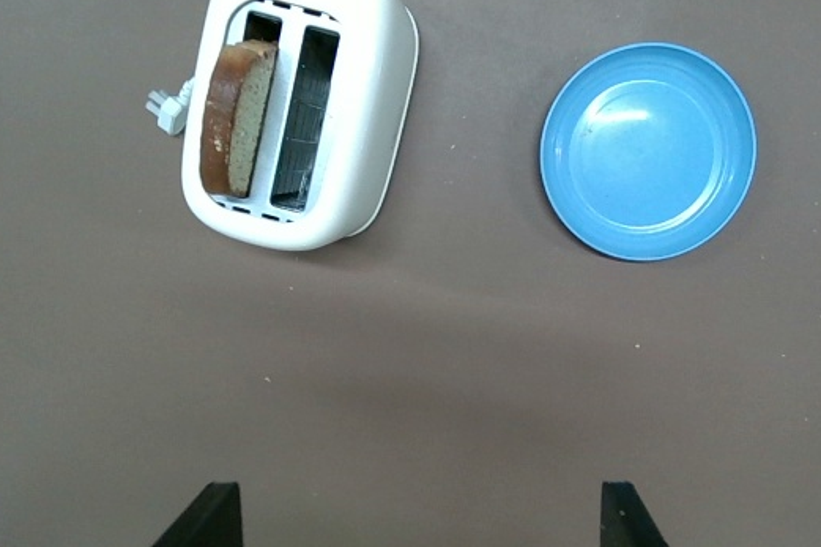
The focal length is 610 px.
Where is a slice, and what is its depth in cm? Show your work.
Location: (245, 66)
Edges: (217, 193), (249, 41)
Size in pixels = √((249 − 217)² + (193 − 41)²) = 155 px
Actual size ≈ 10.3 cm
Depth = focal length × actual size ÷ size in pixels = 610 × 10.3 ÷ 155 = 40.5 cm
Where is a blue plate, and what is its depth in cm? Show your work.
Location: (648, 139)
Edges: (648, 44), (648, 259)
Size in pixels = 259 − 44 = 215 px
Actual size ≈ 19.5 cm
Depth = focal length × actual size ÷ size in pixels = 610 × 19.5 ÷ 215 = 55.3 cm
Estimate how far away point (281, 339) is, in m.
0.624
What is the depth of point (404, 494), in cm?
64.8
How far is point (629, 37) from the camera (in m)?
0.564
